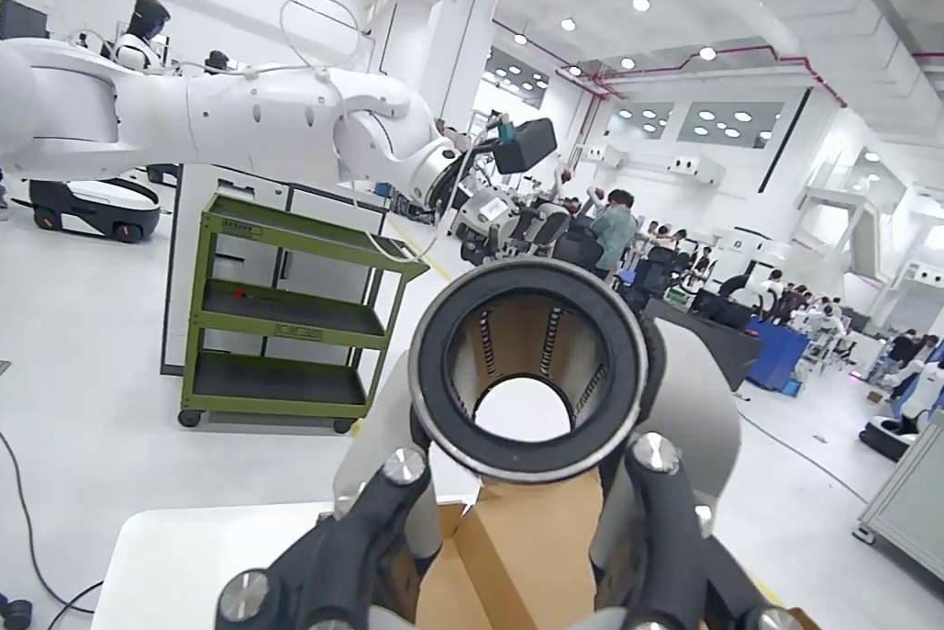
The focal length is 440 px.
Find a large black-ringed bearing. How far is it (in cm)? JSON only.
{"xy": [498, 457], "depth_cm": 8.9}
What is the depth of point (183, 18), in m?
5.194
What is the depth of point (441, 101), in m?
3.897
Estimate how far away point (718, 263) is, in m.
3.805
